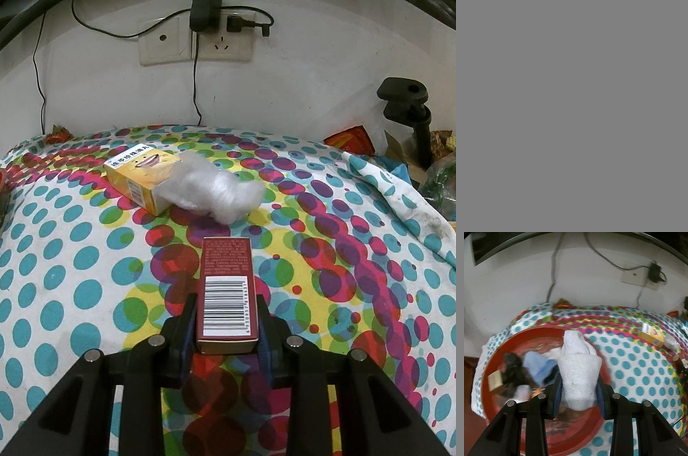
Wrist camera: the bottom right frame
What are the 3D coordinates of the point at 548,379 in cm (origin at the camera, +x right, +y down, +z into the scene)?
(-5.3, 6.6, 18.8)

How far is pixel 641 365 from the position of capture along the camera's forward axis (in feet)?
0.799

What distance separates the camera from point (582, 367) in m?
0.096

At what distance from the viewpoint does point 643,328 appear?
28.6cm

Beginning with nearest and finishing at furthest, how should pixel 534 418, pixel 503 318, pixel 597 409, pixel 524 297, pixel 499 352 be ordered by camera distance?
pixel 534 418
pixel 597 409
pixel 499 352
pixel 524 297
pixel 503 318

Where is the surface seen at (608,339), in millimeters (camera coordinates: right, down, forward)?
(94, -12, 301)

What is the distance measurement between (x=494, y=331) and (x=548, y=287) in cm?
48.2

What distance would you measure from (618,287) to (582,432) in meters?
0.459

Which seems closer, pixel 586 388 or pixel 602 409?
pixel 602 409

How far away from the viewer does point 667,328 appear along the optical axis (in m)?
0.326

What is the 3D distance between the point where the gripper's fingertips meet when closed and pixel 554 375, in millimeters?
82

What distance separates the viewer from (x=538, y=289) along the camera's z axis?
36.4cm

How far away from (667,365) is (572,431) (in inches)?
12.63

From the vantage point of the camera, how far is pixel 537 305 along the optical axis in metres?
0.395

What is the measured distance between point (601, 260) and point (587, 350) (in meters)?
0.340

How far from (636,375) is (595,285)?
0.331 meters

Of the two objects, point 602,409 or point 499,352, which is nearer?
point 602,409

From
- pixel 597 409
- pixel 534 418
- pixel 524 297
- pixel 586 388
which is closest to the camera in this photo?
pixel 534 418

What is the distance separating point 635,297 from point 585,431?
48.0 cm

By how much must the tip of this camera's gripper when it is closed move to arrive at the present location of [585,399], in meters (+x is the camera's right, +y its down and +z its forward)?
(0.005, 0.009, -0.043)

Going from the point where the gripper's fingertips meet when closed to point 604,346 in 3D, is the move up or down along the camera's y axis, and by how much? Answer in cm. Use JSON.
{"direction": "up", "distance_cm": 3.6}

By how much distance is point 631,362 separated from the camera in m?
0.250

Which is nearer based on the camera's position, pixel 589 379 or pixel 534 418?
pixel 534 418

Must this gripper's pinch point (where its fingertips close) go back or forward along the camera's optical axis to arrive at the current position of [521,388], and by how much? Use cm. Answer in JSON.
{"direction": "forward", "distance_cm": 5.7}

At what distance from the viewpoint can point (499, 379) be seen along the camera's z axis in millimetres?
189

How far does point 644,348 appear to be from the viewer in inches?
10.86

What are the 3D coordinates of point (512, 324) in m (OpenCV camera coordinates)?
(-0.248, -0.078, 0.360)
